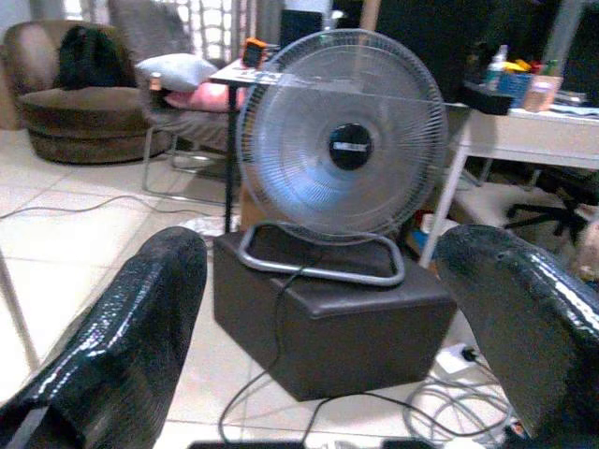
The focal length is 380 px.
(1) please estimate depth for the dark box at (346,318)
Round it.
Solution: 85 centimetres
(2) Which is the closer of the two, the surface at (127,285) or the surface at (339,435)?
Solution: the surface at (127,285)
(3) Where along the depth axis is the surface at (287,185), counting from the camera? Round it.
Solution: 86 centimetres
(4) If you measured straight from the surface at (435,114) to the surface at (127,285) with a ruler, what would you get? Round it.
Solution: 88 centimetres
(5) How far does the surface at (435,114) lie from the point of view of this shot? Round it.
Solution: 84 centimetres
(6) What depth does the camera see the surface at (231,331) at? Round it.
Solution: 111 centimetres
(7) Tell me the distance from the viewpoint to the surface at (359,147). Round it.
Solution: 81 centimetres
